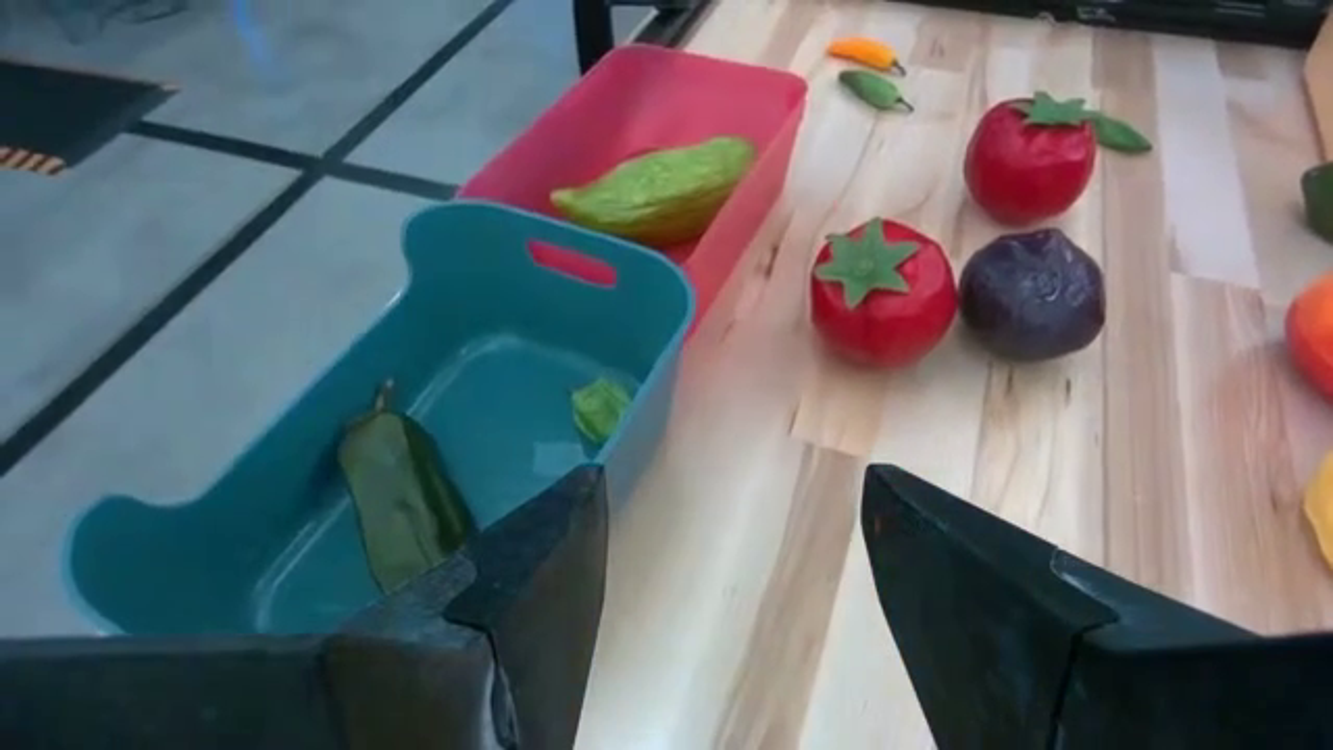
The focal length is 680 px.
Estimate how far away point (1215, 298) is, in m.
0.357
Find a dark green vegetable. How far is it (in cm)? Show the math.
Position in the image: (413, 517)
Opposite edges: (354, 504), (439, 461)
Size in pixels = sqrt((439 - 354)^2 + (504 - 461)^2) = 95 px
Real size: about 3.6 cm
Depth = focal length * real size / size in pixels = 680 * 3.6 / 95 = 25.8 cm
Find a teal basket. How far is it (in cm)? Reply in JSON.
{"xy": [502, 332], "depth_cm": 34.6}
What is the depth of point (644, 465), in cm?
29.8
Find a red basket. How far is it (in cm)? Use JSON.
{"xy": [663, 96], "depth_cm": 43.0}
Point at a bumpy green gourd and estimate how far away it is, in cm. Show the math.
Position in the image: (655, 201)
Opposite edges: (646, 154), (675, 243)
Size in pixels = sqrt((675 - 646)^2 + (243 - 154)^2) = 94 px
Real size: about 5.1 cm
Depth = focal length * real size / size in pixels = 680 * 5.1 / 94 = 36.9 cm
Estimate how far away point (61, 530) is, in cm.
120.2
